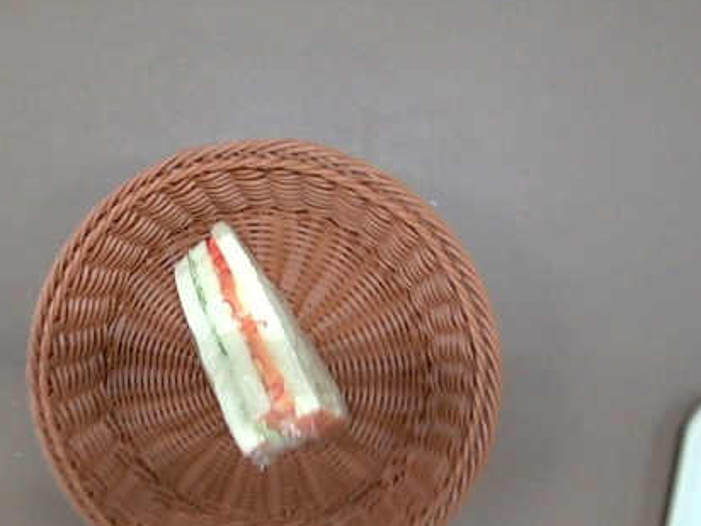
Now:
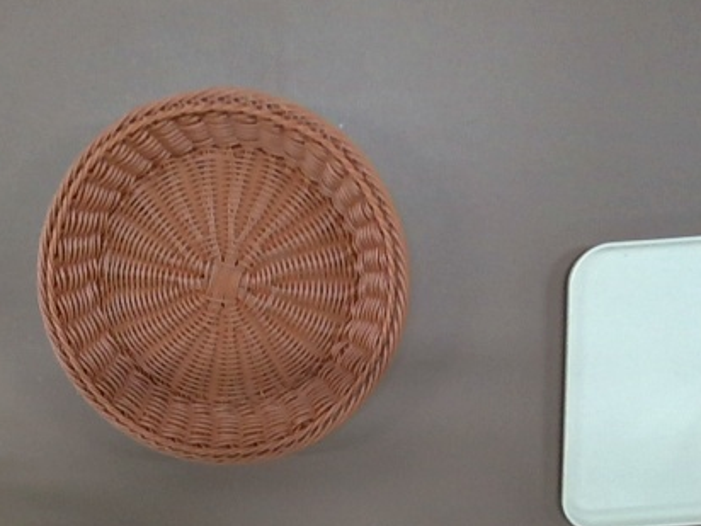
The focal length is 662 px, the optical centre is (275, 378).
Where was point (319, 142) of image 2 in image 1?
[410, 225]
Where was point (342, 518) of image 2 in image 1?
out of view
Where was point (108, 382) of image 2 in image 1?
[99, 478]
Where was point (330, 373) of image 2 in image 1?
[378, 505]
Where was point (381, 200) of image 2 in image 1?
[480, 309]
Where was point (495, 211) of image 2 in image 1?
[609, 333]
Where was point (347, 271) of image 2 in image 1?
[417, 382]
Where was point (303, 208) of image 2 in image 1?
[374, 299]
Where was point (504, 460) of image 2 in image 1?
out of view
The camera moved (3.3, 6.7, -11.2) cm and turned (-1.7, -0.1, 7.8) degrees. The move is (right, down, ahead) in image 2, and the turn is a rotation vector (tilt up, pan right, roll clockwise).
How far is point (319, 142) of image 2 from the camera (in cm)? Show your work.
In image 1: (410, 225)
Lens distortion: small
Corrected for the turn = (410, 225) rotated by (1.7, 0.1, -7.8) degrees = (389, 187)
Disparity in x = 389 - 319 = 70 px
Pixels from centre = 389 - 275 = 114 px
Depth = (focal length * move right - pixels from centre * move ahead) / disparity = (662 * 3.3 - 114 * (-11.2)) / 70 = (2184.6 - (-1276.8)) / 70 = 3461.4 / 70 = 49.4 cm
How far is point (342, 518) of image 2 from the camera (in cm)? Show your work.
In image 1: out of view, so can't triangulate
Estimated depth ≈ 62.5 cm
